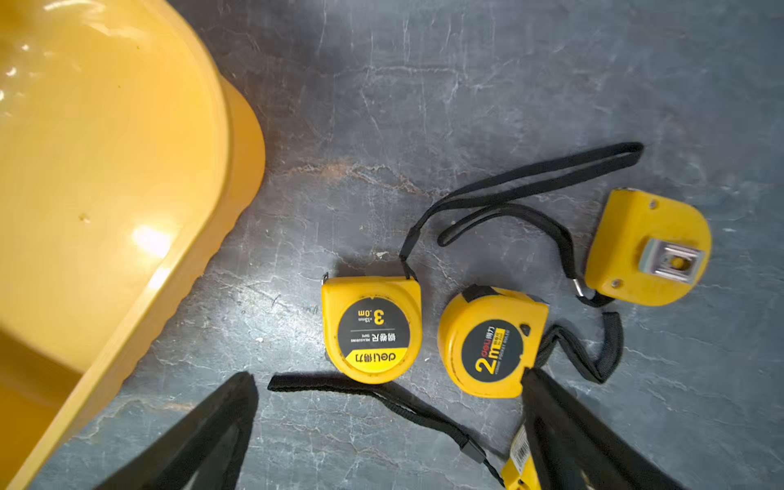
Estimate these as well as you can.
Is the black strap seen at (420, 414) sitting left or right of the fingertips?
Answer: right
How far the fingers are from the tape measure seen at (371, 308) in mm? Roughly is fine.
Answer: 54
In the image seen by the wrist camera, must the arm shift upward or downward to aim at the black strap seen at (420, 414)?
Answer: down
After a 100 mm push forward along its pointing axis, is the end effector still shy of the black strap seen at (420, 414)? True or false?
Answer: false
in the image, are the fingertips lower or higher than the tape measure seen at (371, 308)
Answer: lower
